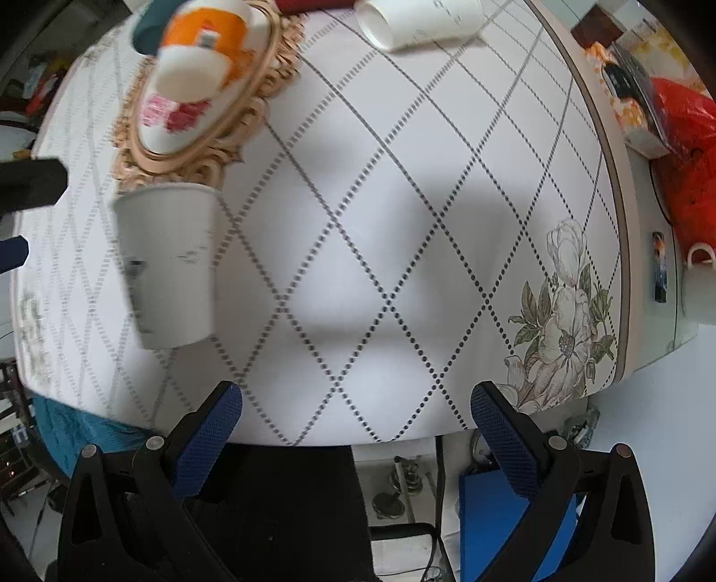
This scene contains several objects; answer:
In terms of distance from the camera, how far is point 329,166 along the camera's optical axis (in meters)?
0.189

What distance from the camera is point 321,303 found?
195 millimetres

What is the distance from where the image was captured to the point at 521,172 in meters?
0.189

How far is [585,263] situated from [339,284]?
0.769ft

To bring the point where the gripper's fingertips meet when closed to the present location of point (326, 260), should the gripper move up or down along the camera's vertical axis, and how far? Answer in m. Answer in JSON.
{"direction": "up", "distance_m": 0.068}

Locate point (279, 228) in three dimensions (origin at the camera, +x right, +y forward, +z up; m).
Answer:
(-0.055, 0.191, 0.055)

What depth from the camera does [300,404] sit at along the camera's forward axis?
0.654ft

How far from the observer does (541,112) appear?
184 mm

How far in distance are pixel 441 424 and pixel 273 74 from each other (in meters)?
0.330

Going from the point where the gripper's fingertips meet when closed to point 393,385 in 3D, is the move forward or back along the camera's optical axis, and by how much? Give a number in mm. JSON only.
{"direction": "forward", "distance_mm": 69}

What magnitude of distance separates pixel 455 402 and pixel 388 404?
5.5 centimetres

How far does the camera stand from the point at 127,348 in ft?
0.644

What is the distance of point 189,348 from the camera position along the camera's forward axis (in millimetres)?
196

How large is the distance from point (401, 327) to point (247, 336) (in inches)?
4.50

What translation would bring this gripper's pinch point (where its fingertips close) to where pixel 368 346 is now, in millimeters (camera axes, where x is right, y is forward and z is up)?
(9, 68, 6)

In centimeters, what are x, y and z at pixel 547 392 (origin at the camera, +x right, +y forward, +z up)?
(17.9, 20.0, -8.2)

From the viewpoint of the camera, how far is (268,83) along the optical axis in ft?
0.572

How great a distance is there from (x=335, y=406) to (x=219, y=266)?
139 mm

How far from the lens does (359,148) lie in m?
0.188

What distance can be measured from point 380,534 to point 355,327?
849 millimetres

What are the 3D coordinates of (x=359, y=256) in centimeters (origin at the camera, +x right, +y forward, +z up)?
(0.3, 19.3, 3.4)

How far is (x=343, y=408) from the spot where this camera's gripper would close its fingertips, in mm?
83
